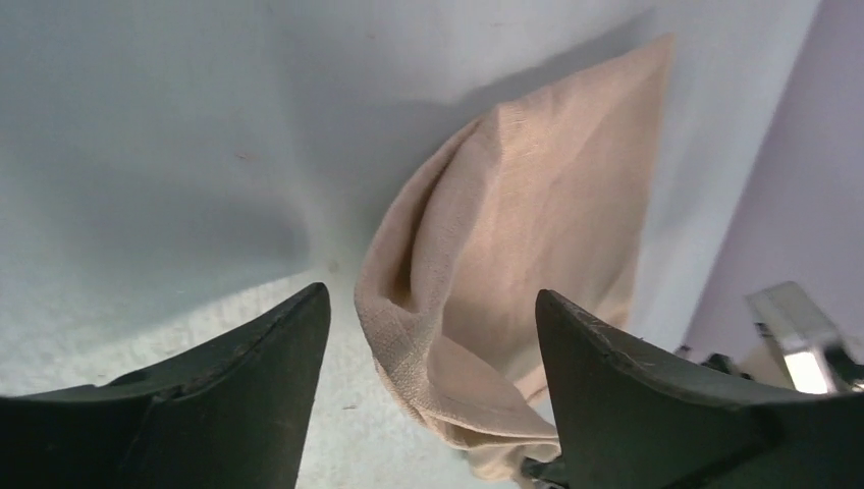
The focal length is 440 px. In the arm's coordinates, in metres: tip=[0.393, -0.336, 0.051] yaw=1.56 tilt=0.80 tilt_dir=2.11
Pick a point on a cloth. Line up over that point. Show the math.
Cloth: pixel (514, 218)
Where the gripper would land: (424, 295)
Offset right in the image ≈ 0.082 m
Offset up in the image ≈ -0.005 m (measured in the arm's xy plane; from this camera angle, the point appears above the landing spot)
Image right, in the arm's axes = (cos(yaw), sin(yaw)) = (cos(1.56), sin(1.56)) = (0.011, 1.000)
Image up, in the arm's axes = (-sin(yaw), cos(yaw)) = (-1.000, 0.011)
Move = offset right * image right + offset up * image up = 0.082 * (0.011, 1.000) + (-0.005) * (-1.000, 0.011) = (0.006, 0.082) m
Goal = tip + move = (0.393, -0.336) + (0.006, 0.082) = (0.399, -0.254) m
Length of the move = sqrt(0.006^2 + 0.082^2) = 0.082 m
Lined up already (within 0.02 m)? 0.082 >= 0.02, so no
